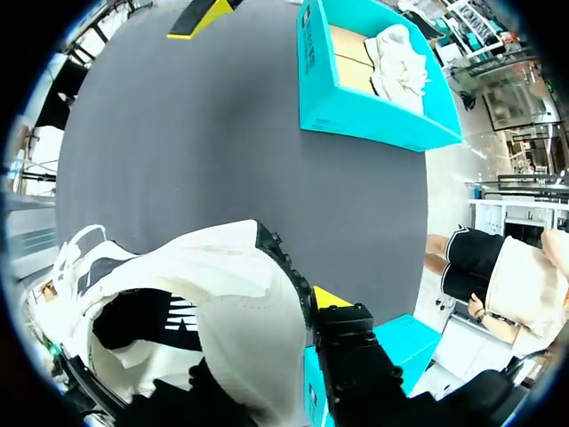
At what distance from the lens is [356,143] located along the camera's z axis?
32.2cm

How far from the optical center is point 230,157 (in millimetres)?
271

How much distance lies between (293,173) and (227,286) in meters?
0.253

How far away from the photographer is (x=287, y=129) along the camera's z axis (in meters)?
0.289

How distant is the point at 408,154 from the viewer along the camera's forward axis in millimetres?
358

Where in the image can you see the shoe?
(179, 294)

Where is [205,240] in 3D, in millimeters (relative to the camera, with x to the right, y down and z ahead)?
(-57, 13, 106)

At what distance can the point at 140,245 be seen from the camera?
9.48 inches

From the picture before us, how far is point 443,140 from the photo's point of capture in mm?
256

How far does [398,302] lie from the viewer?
38.7 cm

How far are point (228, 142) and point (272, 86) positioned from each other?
13.4cm

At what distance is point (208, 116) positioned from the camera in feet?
0.833

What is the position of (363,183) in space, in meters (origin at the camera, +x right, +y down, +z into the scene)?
(0.124, -0.066, 0.331)

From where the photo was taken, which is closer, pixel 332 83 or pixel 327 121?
pixel 332 83

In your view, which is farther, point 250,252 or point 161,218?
point 161,218

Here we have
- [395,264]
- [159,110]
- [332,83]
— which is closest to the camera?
[332,83]

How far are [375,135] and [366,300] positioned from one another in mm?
335

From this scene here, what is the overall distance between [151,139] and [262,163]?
213mm
